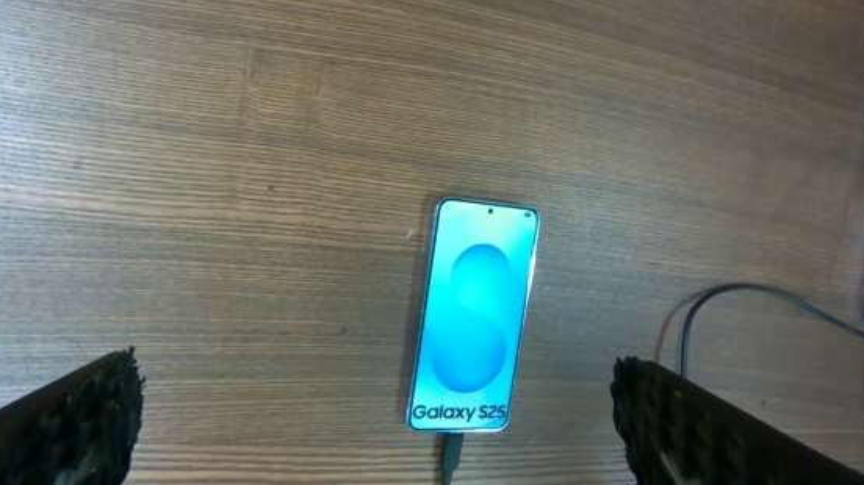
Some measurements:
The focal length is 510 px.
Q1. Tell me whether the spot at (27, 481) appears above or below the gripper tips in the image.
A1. Below.

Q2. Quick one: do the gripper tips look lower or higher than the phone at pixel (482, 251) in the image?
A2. Lower.

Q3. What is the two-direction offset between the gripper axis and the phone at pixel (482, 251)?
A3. Right 0.059 m, then down 0.091 m.

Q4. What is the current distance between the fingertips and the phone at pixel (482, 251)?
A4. Approximately 0.225 m.

